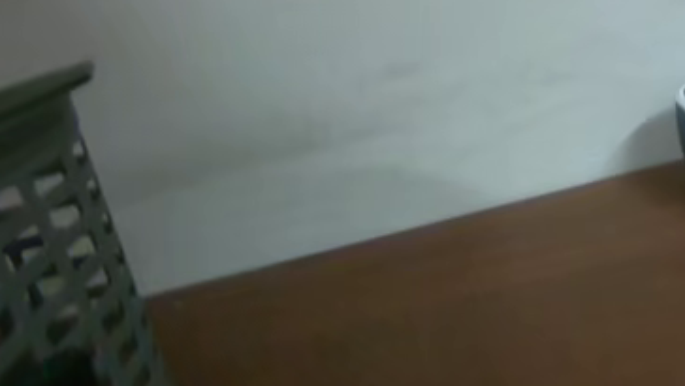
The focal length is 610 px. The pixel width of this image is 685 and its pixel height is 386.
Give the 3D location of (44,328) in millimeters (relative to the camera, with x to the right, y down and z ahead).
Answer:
(-146, 66, 321)

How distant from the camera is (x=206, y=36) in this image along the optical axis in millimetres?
617

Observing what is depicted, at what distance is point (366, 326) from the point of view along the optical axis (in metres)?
0.54

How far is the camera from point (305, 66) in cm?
61.5

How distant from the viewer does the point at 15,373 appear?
0.30 metres

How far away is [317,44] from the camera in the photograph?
1.980ft

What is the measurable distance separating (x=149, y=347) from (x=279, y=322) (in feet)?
0.65

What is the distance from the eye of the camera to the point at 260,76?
626 millimetres

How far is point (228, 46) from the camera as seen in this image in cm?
61.7

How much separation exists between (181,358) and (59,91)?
13.22 inches

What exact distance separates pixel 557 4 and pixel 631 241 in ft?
0.76

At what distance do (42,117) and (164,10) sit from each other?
0.31 m

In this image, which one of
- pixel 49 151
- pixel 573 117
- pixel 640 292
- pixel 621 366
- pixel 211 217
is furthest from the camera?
pixel 211 217

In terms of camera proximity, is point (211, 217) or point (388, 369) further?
point (211, 217)

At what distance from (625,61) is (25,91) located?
0.51m

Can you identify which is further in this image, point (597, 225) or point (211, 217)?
point (211, 217)

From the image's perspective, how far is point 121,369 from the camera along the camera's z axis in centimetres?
37.7

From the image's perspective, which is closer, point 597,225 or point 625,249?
point 625,249

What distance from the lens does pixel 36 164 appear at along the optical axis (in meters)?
0.33

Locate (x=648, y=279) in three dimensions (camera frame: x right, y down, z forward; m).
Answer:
(0.238, 0.068, 0.455)

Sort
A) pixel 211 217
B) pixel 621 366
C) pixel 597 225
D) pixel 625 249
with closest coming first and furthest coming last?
pixel 621 366 < pixel 625 249 < pixel 597 225 < pixel 211 217

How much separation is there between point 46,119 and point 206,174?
1.125ft

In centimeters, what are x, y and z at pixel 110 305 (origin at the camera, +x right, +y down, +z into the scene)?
(-13.4, 6.5, 37.5)
